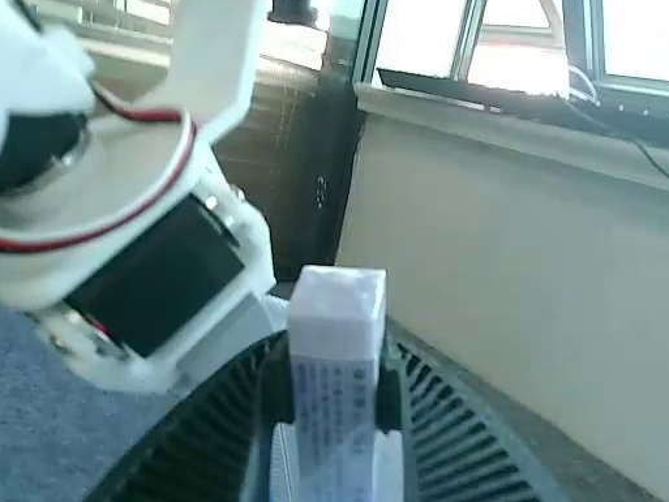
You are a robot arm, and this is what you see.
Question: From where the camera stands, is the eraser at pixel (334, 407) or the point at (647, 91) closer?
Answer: The eraser at pixel (334, 407) is nearer the lens.

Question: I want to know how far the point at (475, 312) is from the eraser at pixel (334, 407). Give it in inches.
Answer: That's roughly 20.2 in.

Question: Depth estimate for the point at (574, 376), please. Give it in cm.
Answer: Approximately 51.9 cm.

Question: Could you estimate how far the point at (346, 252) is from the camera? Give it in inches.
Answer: 31.2 in or so.

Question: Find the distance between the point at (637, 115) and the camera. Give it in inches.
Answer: It's about 17.0 in away.

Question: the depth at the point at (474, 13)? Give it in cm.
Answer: Depth: 82.2 cm.

